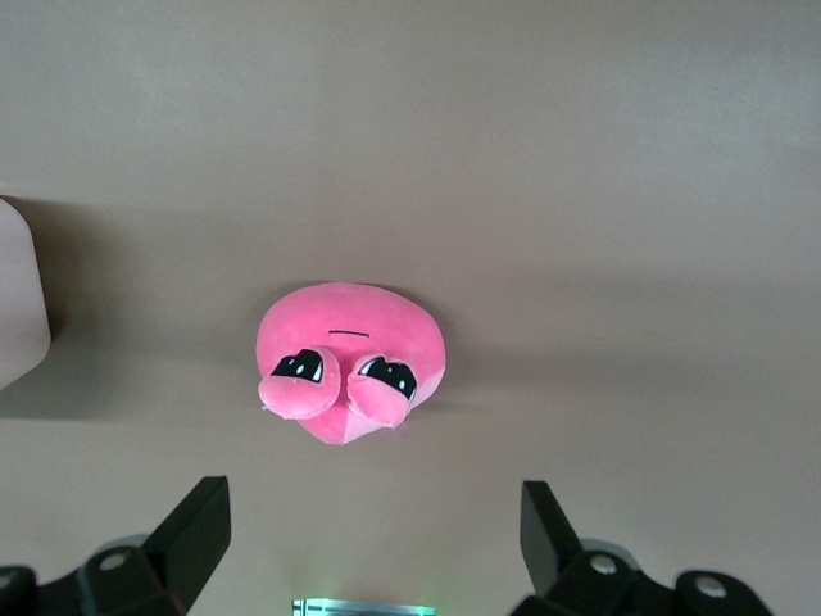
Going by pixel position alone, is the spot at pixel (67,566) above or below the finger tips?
below

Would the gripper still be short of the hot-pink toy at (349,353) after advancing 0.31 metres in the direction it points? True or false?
false

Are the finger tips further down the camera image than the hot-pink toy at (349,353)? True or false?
true

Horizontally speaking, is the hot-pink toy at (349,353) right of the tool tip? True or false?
false

